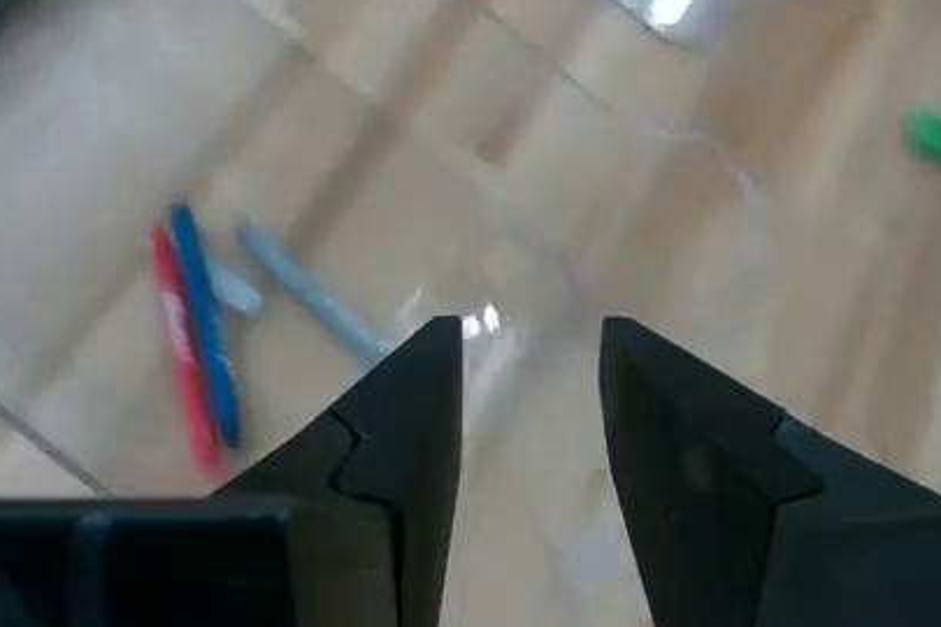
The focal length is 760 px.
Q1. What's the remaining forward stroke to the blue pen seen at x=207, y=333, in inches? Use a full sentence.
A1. The axial distance from the jaws to the blue pen seen at x=207, y=333 is 5.2 inches.

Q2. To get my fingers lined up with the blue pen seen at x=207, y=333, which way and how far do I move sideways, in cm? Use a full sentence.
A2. Compared with the fingertips, the blue pen seen at x=207, y=333 sits off to the side by 10.2 centimeters left.

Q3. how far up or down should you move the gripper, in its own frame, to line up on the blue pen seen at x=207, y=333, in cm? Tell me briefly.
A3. It's 6.7 centimeters down in the gripper's frame.

